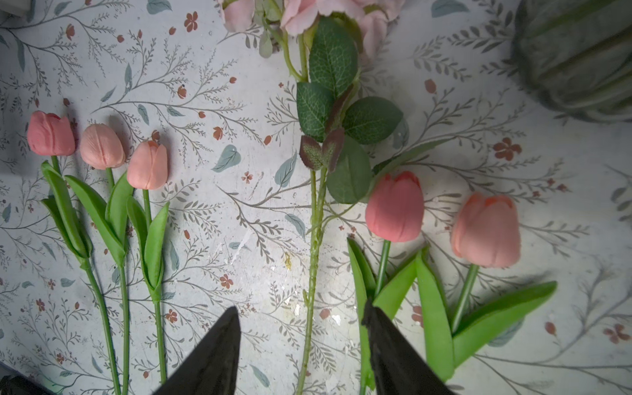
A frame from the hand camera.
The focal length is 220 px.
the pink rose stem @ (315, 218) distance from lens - 6.8 in
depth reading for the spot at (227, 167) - 8.4 in
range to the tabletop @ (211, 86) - 8.2 in
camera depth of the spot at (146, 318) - 10.4 in
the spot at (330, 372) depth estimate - 7.9 in
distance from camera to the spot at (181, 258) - 9.4 in
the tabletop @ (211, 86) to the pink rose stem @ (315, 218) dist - 6.0 in
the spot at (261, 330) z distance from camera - 8.6 in
